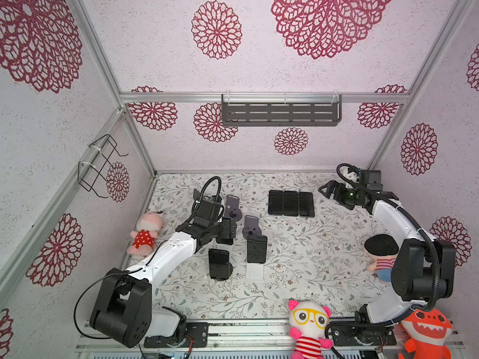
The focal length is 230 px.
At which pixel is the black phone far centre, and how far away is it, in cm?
(276, 198), 113.0 cm
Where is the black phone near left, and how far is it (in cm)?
(219, 267), 97.3 cm
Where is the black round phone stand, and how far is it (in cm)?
(230, 269), 90.1 cm
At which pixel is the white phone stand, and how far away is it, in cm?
(254, 271), 89.2 cm
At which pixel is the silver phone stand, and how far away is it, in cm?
(229, 248), 94.7 cm
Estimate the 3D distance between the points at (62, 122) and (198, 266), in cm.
65.1
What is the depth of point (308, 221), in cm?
104.2
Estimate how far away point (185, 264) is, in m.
0.915
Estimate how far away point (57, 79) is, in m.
0.664
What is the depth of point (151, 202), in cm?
111.9
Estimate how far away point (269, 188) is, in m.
1.171
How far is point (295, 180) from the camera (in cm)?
121.1
